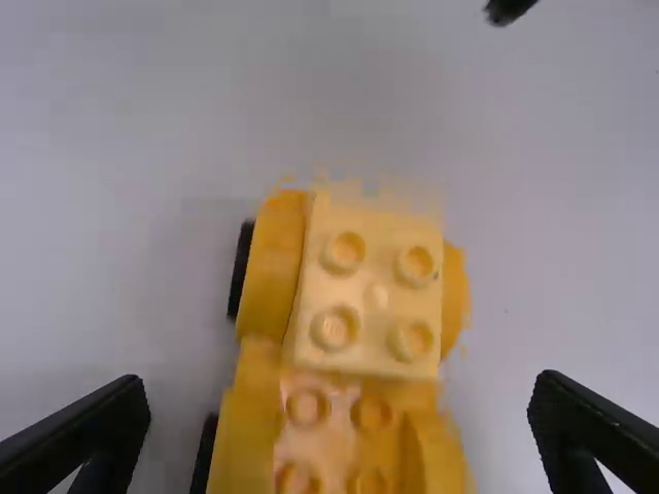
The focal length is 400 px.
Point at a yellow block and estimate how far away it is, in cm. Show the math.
Pixel: (367, 311)
Edges: (358, 373), (386, 211)
Size in the image = √((386 - 358)² + (373 - 211)²) = 164 px
True size ≈ 3.7 cm
Distance from the camera = focal length · true size / size in the image = 400 · 3.7 / 164 = 9.0 cm
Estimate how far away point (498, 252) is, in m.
0.148
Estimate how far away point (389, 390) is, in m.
0.094
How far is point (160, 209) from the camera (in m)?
0.120
